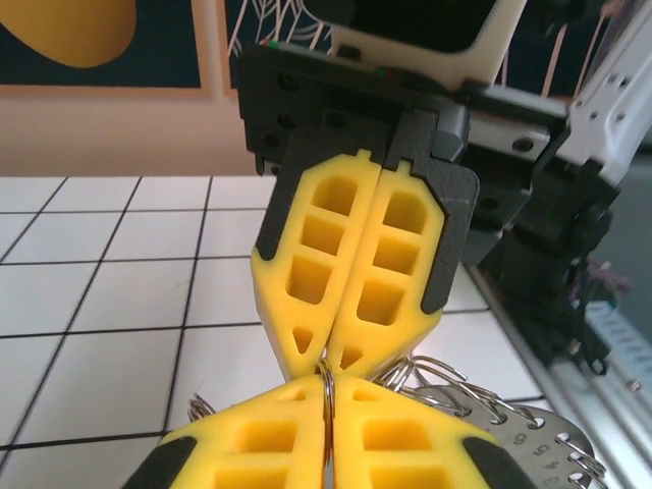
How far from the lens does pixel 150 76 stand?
1.841ft

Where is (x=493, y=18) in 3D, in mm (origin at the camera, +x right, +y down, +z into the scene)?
(40, -53, 93)

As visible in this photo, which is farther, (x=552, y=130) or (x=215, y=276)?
(x=215, y=276)

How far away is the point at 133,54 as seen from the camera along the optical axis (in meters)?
0.543

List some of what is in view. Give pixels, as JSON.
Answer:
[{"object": "keys", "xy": [530, 440]}]

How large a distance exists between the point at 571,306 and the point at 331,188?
0.377 m

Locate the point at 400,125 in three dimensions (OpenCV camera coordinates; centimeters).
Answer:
(2.1, -3.3, 11.1)

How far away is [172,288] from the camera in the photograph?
1.326 feet

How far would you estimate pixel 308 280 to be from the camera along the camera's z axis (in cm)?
10.7

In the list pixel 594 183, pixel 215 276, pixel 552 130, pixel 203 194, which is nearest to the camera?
pixel 552 130

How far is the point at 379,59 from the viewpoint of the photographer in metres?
0.125

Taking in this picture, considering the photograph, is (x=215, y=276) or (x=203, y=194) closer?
(x=215, y=276)

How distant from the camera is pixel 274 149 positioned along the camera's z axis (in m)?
0.147

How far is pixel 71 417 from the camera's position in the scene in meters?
0.292

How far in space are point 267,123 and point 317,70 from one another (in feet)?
0.086

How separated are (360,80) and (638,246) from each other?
561 mm

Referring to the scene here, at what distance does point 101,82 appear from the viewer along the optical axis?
55.7 centimetres

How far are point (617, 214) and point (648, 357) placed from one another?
0.279 meters
